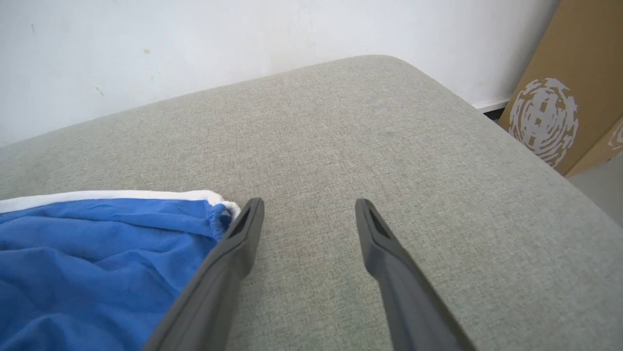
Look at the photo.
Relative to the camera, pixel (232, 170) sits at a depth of 22.9 cm.
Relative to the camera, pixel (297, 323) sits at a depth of 14.7 cm.
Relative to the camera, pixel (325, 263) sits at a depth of 16.7 cm.
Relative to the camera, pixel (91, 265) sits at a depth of 15.1 cm.
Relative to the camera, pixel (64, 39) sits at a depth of 38.3 cm.
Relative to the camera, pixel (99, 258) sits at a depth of 16.3 cm.
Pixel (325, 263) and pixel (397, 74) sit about 30.7 cm from each other.
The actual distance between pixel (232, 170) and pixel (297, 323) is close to 14.2 cm.
